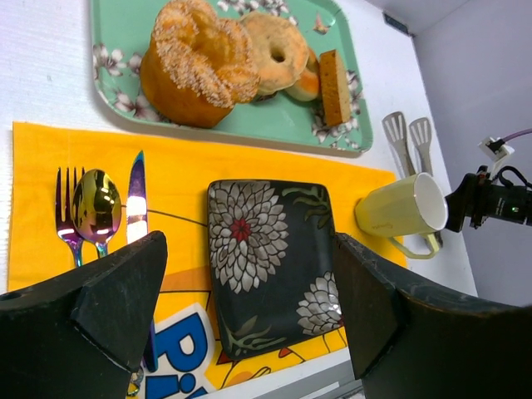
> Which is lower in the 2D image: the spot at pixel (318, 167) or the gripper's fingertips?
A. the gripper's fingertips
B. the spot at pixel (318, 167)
A.
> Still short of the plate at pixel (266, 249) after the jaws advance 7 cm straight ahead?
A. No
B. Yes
B.
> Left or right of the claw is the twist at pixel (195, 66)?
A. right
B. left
B.
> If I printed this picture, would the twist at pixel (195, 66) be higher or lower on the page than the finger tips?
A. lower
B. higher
B.
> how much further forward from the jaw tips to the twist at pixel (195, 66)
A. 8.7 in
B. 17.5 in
A.
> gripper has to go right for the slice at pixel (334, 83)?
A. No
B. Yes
B.
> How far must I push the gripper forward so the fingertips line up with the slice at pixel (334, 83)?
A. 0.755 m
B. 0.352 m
B.
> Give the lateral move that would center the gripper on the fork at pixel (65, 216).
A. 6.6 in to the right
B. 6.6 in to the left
B.
